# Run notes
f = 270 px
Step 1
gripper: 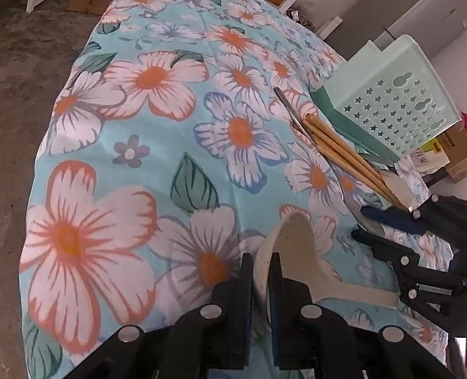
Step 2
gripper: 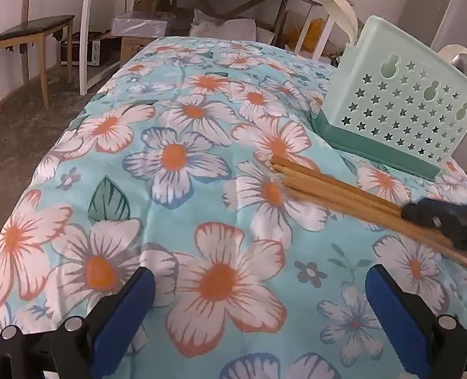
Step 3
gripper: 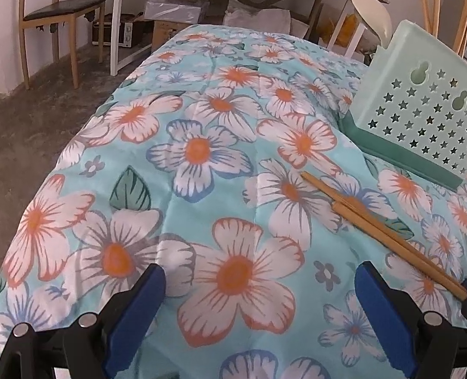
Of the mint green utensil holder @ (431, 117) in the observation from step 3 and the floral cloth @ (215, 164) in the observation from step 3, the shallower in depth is the floral cloth.
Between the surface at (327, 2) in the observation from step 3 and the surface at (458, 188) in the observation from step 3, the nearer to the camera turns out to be the surface at (458, 188) in the observation from step 3.
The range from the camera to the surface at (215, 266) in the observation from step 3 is 12.6 cm.
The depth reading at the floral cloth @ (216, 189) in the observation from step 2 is 15.8 cm.
